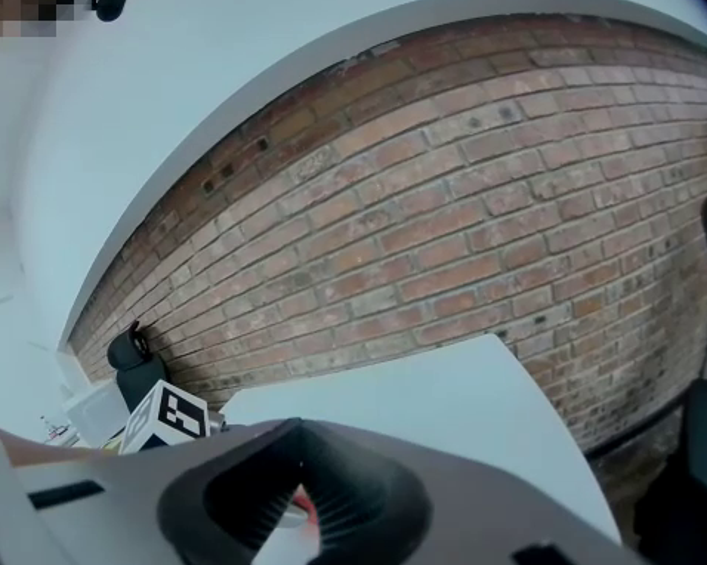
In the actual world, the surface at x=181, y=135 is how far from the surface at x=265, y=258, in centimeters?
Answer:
Roughly 35 centimeters.
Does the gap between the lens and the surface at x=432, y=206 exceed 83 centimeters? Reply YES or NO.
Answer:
NO
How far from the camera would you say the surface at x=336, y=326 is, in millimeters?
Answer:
Its depth is about 547 millimeters.
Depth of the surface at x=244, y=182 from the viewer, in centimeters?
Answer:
The depth is 50 centimeters.
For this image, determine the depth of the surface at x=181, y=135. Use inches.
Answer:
14 inches from the camera.
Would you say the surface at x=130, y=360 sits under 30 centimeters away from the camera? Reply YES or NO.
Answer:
NO
